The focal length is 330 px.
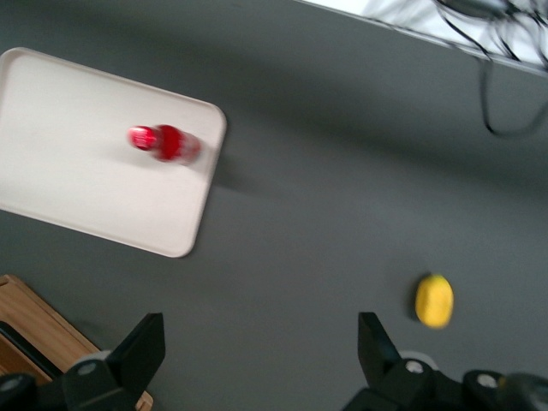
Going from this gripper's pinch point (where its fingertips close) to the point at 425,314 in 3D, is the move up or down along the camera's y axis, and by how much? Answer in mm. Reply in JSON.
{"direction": "down", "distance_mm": 125}

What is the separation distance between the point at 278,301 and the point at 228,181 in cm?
22.8

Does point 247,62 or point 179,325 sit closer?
point 247,62

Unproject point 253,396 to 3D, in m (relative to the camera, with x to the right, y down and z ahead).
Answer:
(-0.044, 0.346, 0.593)

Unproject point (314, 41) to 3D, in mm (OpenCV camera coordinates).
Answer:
(61, -272, 544)

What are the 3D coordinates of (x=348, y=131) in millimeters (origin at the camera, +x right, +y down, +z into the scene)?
(118, -126, 556)

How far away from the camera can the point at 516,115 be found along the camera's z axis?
558 millimetres

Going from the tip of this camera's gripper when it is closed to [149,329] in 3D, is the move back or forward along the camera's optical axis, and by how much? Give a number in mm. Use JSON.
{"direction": "back", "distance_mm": 29}

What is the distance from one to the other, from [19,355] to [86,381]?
54.7 centimetres

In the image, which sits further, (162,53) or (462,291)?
(462,291)

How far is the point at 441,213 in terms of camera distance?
0.570 m

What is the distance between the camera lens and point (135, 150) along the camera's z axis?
554 millimetres

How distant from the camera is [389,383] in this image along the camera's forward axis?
88 mm

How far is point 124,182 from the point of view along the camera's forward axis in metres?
0.559

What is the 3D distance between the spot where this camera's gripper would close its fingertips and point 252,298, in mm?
438

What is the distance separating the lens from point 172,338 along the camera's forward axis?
1.909ft

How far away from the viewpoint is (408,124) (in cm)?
55.7

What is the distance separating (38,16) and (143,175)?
0.306 metres

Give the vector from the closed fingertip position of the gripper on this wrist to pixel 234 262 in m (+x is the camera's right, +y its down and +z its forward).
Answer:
(-0.066, 0.045, 0.418)

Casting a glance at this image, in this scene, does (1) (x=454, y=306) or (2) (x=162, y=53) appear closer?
(2) (x=162, y=53)

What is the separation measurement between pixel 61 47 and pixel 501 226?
0.808 m

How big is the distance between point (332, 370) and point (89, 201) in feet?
1.705

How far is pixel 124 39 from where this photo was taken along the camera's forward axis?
540mm

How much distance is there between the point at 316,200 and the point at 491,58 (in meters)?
0.380

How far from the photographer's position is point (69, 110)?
54.8 cm
